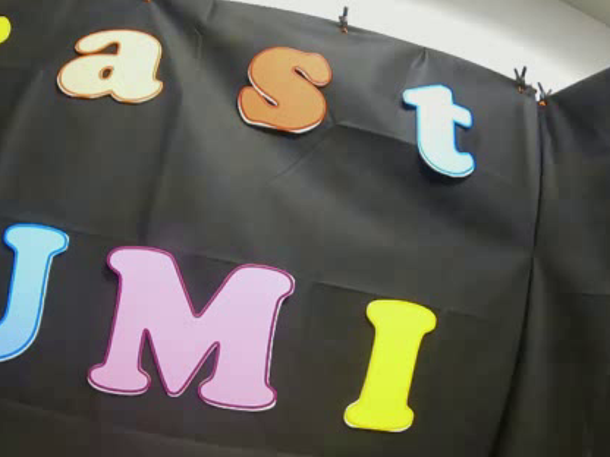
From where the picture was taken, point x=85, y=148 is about 87.6 cm away.
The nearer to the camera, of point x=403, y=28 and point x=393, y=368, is point x=393, y=368.
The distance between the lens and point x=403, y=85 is 113.4 cm.
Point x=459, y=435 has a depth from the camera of 91.9 cm.
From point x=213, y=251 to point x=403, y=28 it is 91.9 cm.
